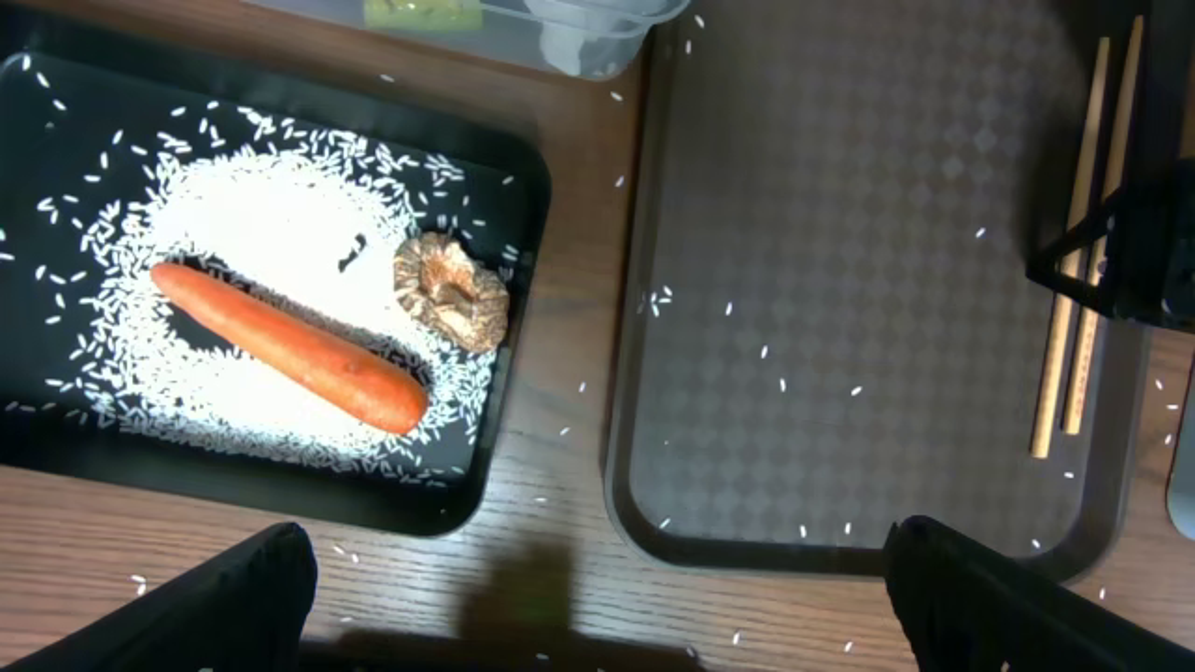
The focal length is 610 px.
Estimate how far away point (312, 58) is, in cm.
29.3
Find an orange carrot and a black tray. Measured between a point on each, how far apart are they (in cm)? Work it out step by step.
Orange carrot: at (329, 364), depth ~ 27.5 cm
Black tray: at (122, 77), depth ~ 28.1 cm
Gap across the image ~ 16.8 cm
Depth gap = 28.1 - 27.5 = 0.6 cm
Total distance = sqrt(gap across the image**2 + depth gap**2) = sqrt(16.8**2 + 0.6**2) = 16.8 cm
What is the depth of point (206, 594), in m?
0.071
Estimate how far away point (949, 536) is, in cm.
8.2
